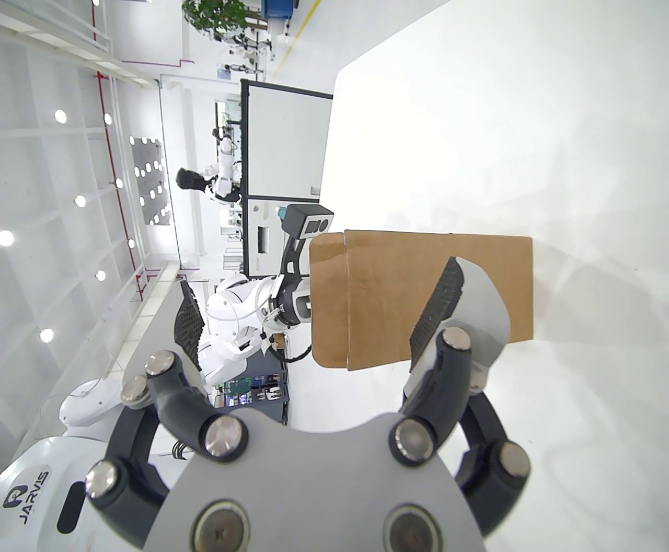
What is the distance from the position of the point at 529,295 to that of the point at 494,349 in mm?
148

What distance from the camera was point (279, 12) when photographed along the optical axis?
3.837 meters

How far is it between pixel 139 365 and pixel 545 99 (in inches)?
11.33

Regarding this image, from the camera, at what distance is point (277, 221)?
3.297 feet

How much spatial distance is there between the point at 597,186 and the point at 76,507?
2.183 feet

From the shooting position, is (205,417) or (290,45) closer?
(205,417)

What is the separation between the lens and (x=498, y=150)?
0.212 metres

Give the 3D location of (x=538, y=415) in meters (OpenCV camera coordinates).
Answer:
(0.165, 0.116, 0.181)

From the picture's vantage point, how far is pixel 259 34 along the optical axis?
15.210 feet

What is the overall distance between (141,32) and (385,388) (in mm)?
7540

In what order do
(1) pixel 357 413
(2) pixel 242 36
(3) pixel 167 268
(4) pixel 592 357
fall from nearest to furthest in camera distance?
(4) pixel 592 357, (1) pixel 357 413, (2) pixel 242 36, (3) pixel 167 268

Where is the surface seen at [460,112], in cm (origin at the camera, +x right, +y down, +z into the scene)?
(13.9, -16.0, 25.0)

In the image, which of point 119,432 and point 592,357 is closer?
point 119,432

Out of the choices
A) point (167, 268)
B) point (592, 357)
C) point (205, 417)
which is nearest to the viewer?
point (205, 417)

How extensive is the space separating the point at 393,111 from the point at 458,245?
301mm

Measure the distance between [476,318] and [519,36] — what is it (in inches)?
10.06

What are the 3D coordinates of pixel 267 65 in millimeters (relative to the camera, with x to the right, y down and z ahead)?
(-1336, -4560, 5493)

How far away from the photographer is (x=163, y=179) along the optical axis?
19.494 ft

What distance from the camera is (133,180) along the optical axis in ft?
18.880

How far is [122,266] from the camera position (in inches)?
228.14

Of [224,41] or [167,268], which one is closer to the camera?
[224,41]

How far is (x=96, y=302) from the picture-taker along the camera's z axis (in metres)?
4.932

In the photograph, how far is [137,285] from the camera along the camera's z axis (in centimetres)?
617.9
